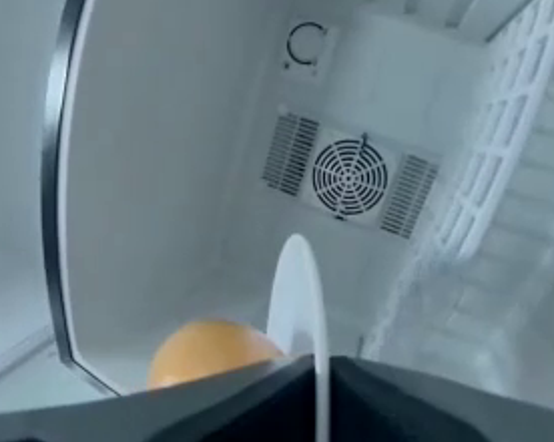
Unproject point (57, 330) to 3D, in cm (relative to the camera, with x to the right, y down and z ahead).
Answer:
(-18.5, 9.1, 22.5)

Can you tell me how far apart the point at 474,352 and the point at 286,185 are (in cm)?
31.9

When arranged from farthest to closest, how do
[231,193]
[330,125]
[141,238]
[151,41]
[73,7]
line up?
[231,193]
[330,125]
[141,238]
[151,41]
[73,7]

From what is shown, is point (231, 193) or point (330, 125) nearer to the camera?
point (330, 125)

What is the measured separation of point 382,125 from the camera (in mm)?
296

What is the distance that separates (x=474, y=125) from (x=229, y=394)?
0.859 ft

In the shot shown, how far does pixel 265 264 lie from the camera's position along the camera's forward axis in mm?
389

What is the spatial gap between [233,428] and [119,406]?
2.9 centimetres

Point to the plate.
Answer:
(300, 352)

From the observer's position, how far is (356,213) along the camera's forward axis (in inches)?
13.08

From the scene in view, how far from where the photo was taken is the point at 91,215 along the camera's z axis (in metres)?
0.199

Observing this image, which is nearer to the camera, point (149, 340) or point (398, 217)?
point (149, 340)

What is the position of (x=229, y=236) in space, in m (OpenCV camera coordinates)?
(-0.061, 0.020, 0.394)

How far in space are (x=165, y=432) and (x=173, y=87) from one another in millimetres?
218

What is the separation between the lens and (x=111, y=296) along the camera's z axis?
242 mm

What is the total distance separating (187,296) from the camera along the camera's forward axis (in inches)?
13.23

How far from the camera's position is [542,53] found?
10.3cm

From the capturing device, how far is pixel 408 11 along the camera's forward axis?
22.8 cm

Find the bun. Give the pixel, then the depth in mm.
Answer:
(209, 348), 118 mm
